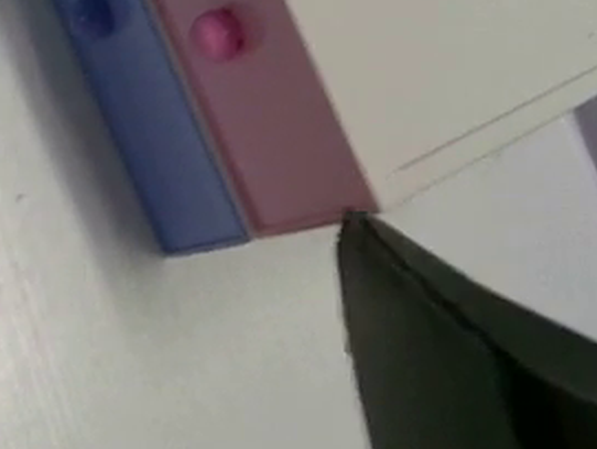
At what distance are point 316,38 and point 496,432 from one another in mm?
203

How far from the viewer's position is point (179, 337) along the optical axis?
1.332ft

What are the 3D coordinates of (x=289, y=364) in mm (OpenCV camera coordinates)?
(-6, 68, 438)

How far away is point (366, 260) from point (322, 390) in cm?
32.4

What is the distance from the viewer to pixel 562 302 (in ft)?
1.803

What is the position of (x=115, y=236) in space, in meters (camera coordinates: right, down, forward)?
(-0.085, 0.006, 0.395)

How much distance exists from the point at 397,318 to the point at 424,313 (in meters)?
0.012

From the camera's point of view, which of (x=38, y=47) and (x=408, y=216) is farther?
(x=408, y=216)

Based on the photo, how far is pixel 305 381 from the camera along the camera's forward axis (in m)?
0.442

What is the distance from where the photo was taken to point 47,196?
1.243 ft

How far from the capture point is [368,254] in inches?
5.16

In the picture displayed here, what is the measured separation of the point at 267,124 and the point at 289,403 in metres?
0.179

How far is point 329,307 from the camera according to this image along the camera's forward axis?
0.456 m

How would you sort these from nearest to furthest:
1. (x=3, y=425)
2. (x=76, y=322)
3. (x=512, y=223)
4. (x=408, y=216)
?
(x=3, y=425) → (x=76, y=322) → (x=408, y=216) → (x=512, y=223)

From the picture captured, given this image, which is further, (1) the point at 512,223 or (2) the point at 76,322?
(1) the point at 512,223

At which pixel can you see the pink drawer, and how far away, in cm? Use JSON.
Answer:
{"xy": [223, 36], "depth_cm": 29.3}

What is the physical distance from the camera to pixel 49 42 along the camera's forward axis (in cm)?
38.8

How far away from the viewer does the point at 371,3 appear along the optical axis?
0.943 feet
